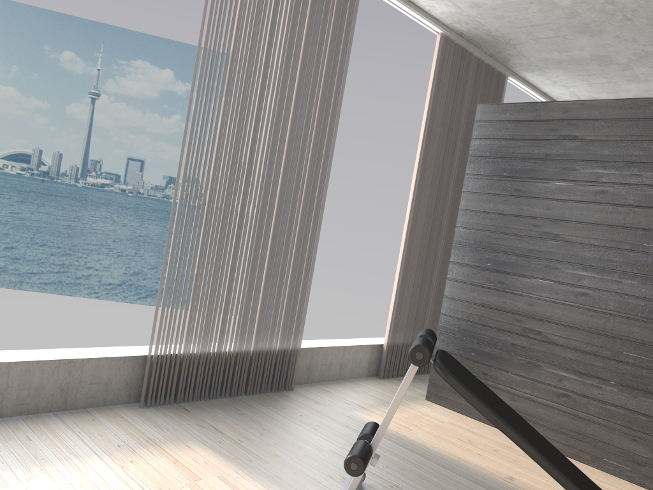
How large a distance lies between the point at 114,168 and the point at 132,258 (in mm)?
5032

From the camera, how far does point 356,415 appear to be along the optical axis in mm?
3471

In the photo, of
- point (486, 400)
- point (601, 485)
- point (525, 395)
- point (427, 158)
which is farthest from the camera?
point (427, 158)

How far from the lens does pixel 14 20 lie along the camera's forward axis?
28926 mm

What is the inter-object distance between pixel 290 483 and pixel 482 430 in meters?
1.65

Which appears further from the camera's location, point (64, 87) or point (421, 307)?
point (64, 87)

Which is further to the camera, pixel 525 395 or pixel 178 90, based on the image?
pixel 178 90

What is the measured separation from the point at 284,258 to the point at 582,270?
1.81 meters

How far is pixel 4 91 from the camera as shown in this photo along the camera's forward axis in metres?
29.0

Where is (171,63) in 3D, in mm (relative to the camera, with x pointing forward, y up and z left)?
(31063, 9965, 8529)

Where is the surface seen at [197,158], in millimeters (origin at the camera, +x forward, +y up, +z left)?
(3008, 460, 687)

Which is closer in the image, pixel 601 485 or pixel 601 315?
pixel 601 485

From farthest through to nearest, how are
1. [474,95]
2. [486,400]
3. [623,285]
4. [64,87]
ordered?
[64,87] → [474,95] → [623,285] → [486,400]

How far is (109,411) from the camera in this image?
9.40 feet

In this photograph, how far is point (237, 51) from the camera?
3093 millimetres

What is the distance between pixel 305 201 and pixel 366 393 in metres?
1.43

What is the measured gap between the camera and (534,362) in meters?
3.55

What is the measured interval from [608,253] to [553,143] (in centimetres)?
78

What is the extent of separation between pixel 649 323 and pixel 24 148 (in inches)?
1265

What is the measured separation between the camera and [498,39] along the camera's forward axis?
4.40 metres

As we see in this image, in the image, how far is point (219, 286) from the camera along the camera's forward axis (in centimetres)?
323

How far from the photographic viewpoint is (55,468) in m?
2.21

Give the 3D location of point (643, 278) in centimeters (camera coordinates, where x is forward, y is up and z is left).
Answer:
(317, -19, -177)
